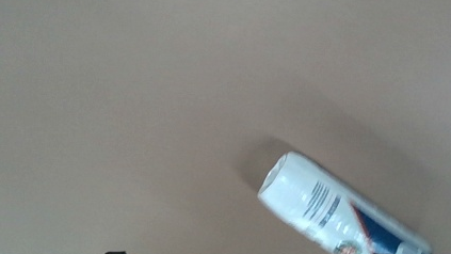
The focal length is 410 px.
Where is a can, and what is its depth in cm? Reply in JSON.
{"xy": [306, 196], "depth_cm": 45.2}
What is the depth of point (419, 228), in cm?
53.1
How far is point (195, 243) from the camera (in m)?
0.560
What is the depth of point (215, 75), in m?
0.500
